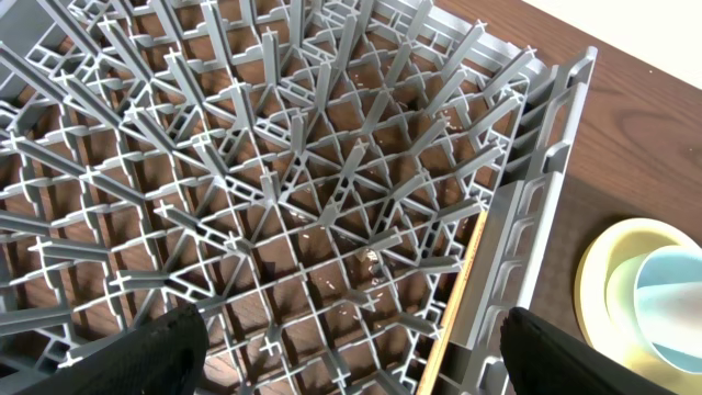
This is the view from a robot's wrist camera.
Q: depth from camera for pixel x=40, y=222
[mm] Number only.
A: 294
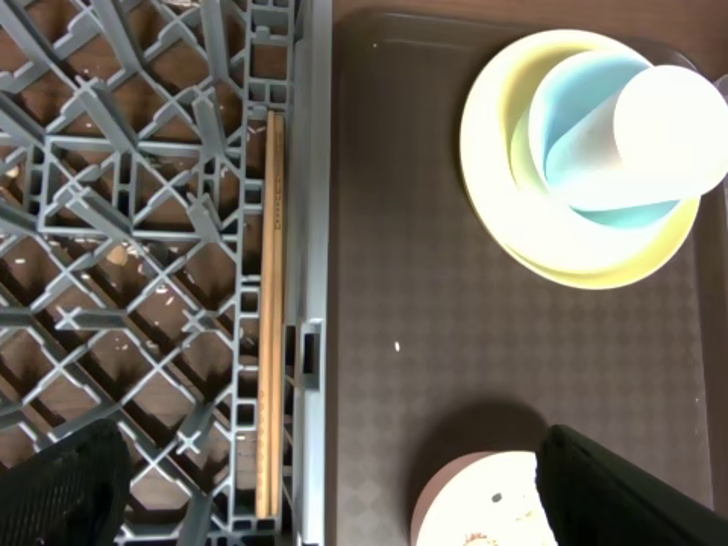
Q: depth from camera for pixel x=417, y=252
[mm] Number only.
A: 337
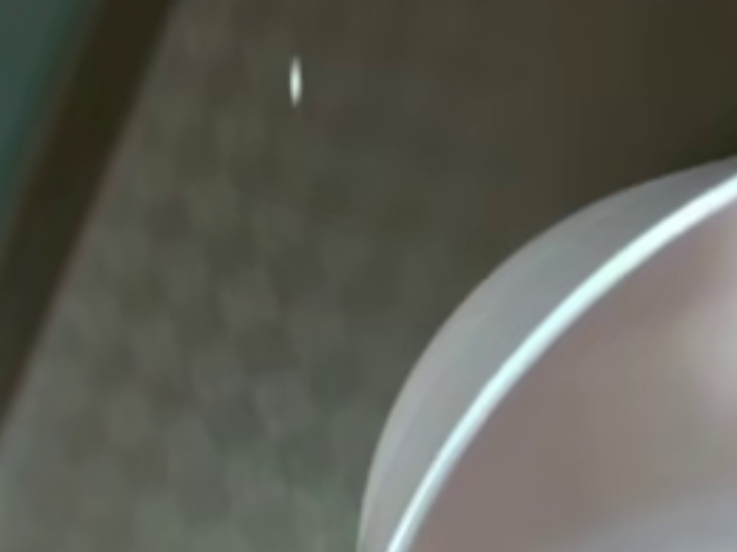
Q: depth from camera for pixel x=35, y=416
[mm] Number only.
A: 215
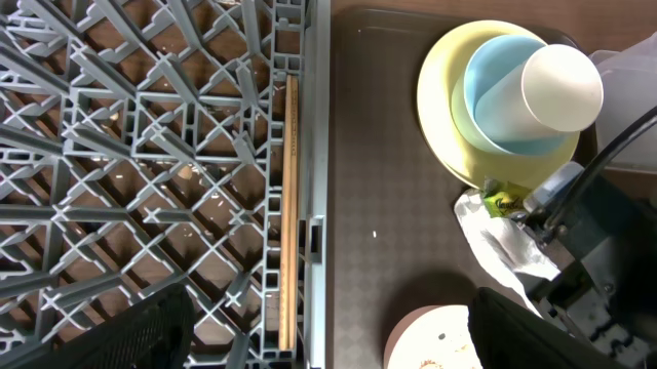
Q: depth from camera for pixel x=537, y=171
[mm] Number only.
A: 348
